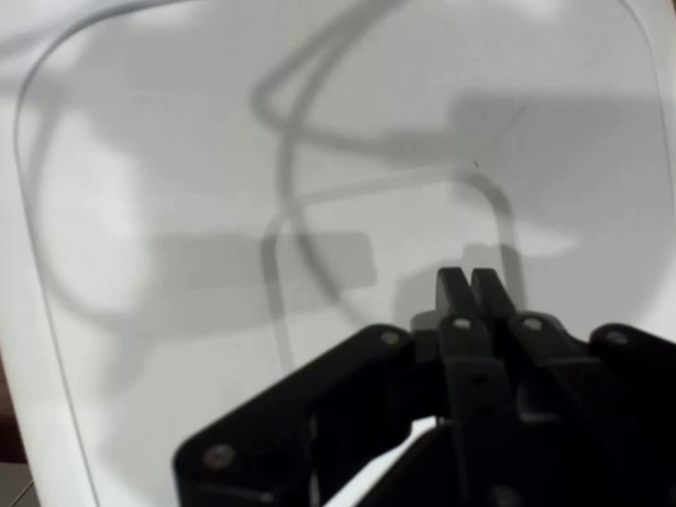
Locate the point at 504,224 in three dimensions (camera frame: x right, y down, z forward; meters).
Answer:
(0.072, -0.013, 0.219)

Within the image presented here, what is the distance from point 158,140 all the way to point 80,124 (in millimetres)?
26

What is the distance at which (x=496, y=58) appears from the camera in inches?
8.30

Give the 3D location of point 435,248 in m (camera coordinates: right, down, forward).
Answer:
(0.041, -0.002, 0.215)

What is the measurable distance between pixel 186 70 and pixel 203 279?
7.8 centimetres

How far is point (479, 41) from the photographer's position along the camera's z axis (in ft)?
0.686

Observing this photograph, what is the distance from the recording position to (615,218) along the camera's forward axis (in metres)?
0.225

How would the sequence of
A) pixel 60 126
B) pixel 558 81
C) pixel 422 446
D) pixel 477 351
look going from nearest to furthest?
pixel 422 446 < pixel 477 351 < pixel 60 126 < pixel 558 81

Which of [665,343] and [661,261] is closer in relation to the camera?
[665,343]

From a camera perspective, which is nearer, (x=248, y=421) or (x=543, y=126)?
(x=248, y=421)

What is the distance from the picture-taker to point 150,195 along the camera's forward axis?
200 mm

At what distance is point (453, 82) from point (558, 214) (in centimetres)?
7.4

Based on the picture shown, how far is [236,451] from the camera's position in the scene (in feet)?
0.285

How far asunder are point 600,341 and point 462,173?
11.1cm

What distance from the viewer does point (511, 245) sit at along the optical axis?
220 millimetres

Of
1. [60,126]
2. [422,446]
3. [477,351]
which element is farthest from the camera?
[60,126]

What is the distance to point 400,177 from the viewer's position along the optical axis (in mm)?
212

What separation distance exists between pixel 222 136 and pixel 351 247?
0.065 m

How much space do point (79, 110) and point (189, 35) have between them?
0.157ft

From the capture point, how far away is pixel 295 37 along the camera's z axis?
0.653 feet

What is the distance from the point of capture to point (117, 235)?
198mm

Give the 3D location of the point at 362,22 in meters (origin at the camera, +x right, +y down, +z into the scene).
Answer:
(0.010, -0.090, 0.201)

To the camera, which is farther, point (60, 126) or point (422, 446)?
point (60, 126)
